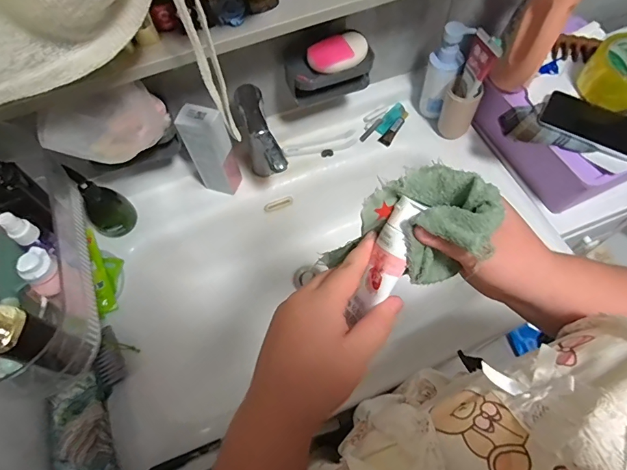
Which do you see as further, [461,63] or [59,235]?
[461,63]

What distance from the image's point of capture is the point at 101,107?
512 mm

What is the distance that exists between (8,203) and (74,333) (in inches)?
5.96

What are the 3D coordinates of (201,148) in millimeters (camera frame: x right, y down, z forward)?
(-173, -134, 626)

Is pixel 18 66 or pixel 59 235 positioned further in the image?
pixel 59 235

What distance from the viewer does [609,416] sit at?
18.6 centimetres

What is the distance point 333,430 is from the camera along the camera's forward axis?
617 mm

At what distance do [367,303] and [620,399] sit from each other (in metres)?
0.150

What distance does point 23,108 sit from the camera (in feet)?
1.565

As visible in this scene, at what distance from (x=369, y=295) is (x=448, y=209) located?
0.082m

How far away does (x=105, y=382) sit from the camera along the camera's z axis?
564 millimetres

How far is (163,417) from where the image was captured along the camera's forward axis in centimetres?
59.0

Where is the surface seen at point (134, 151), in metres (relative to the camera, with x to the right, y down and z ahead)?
(-0.243, -0.114, 0.549)

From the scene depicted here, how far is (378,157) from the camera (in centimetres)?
78.3

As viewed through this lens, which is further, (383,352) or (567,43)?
(567,43)

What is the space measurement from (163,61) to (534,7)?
0.498 meters

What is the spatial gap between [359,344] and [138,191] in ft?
1.916

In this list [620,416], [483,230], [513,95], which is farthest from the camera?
[513,95]

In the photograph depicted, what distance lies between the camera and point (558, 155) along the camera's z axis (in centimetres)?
60.5

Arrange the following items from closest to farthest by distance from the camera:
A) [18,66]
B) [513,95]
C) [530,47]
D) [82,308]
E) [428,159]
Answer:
[18,66]
[82,308]
[530,47]
[513,95]
[428,159]

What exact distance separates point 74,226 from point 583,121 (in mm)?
764

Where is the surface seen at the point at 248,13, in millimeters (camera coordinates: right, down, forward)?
(-77, -265, 480)

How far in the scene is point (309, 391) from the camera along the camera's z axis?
0.249m
